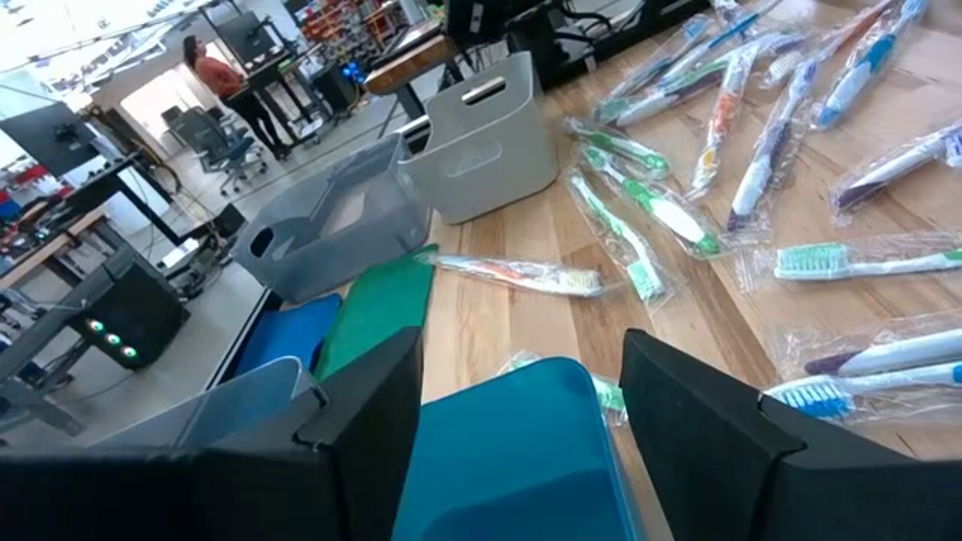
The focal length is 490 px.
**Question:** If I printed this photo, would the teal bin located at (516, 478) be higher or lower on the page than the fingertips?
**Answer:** lower

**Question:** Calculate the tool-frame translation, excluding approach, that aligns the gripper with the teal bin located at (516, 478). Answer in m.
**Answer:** right by 0.005, down by 0.117

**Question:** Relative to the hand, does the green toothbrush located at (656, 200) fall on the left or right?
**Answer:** right

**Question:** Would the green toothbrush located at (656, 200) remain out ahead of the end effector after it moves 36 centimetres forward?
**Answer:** no

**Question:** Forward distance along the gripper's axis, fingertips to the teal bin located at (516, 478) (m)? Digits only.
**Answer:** 0.090

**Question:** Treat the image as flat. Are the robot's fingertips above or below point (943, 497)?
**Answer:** above

